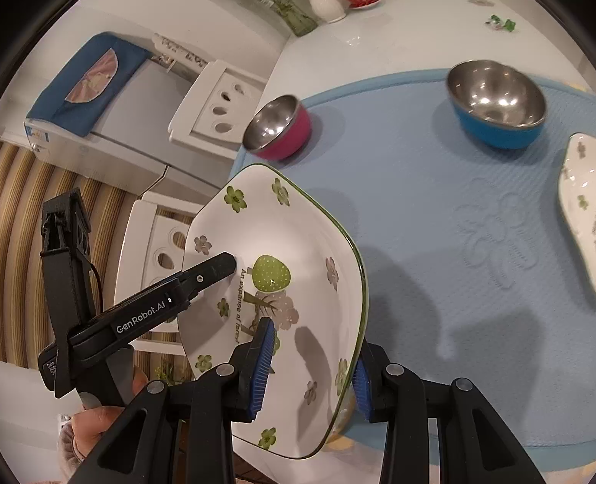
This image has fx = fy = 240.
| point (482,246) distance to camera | 6 inches |
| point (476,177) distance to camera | 7 inches |
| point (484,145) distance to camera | 7 inches |
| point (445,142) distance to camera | 8 inches |
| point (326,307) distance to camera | 5 inches |
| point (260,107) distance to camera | 20 inches |
